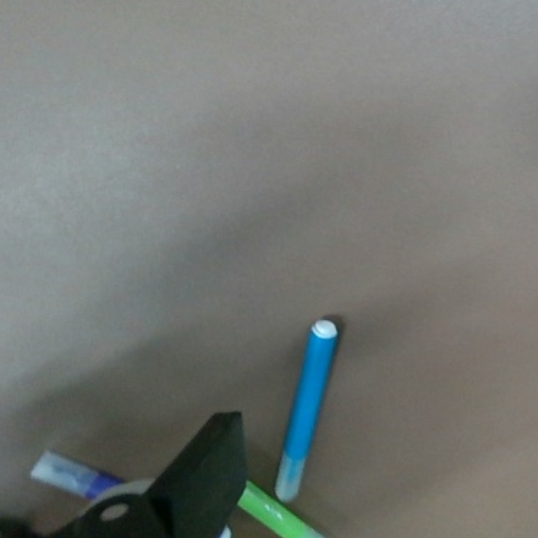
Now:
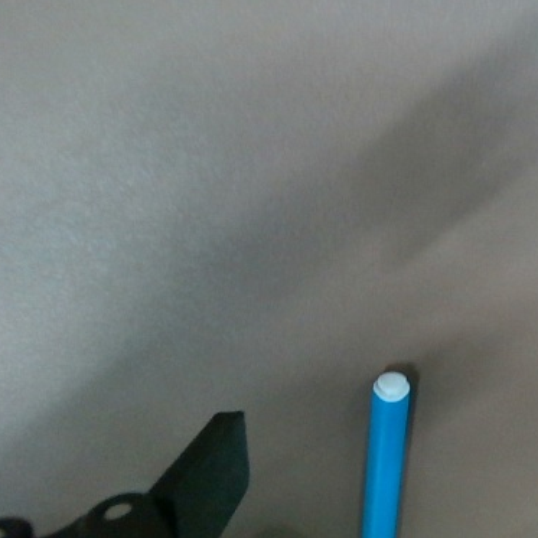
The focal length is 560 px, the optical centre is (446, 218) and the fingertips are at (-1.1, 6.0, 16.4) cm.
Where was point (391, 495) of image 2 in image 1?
[312, 408]
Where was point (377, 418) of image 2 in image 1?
[311, 352]
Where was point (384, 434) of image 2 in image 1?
[314, 361]
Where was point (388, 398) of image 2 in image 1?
[323, 336]
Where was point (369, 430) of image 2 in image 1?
[304, 360]
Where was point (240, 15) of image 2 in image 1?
[272, 77]
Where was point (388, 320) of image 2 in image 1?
[330, 283]
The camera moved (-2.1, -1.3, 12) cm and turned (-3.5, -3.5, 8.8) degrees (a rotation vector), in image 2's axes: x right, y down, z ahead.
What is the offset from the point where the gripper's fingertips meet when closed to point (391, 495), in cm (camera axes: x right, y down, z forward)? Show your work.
In image 1: (312, 408)
Lens distortion: small
Corrected for the turn = (312, 408) rotated by (3.5, 3.5, -8.8) degrees = (377, 384)
Disparity in y = 384 - 495 = -111 px
Pixels from centre = 384 - 218 = 166 px
Depth = (focal length * move down - pixels from centre * move ahead) / disparity = (560 * (-1.3) - 166 * 12) / (-111) = (-728 - 1992) / (-111) = -2720 / (-111) = 24.5 cm
Right of the camera = (x - centre x) * depth / focal length = (391 - 446) * 24.5 / 560 = -2.4 cm
Down from the camera = (y - centre y) * depth / focal length = (495 - 218) * 24.5 / 560 = 12.1 cm
Offset = (right, down, depth) - fingertips = (-2.4, 12.1, 24.5) - (-1.1, 6.0, 16.4) = (-1.3, 6.1, 8.1) cm
Would closing now pinch that exact spot? no
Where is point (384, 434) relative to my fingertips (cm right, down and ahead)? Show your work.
In image 1: (314, 361)
Lens distortion: small
Corrected for the turn = (314, 361) rotated by (3.5, 3.5, -8.8) degrees = (371, 339)
Disparity in y = 339 - 434 = -95 px
Pixels from centre = 339 - 218 = 121 px
Depth = (focal length * move down - pixels from centre * move ahead) / disparity = (560 * (-1.3) - 121 * 12) / (-95) = (-728 - 1452) / (-95) = -2180 / (-95) = 22.9 cm
Right of the camera = (x - centre x) * depth / focal length = (384 - 446) * 22.9 / 560 = -2.5 cm
Down from the camera = (y - centre y) * depth / focal length = (434 - 218) * 22.9 / 560 = 8.8 cm
Offset = (right, down, depth) - fingertips = (-2.5, 8.8, 22.9) - (-1.1, 6.0, 16.4) = (-1.4, 2.8, 6.5) cm
Would closing now pinch that exact spot? no
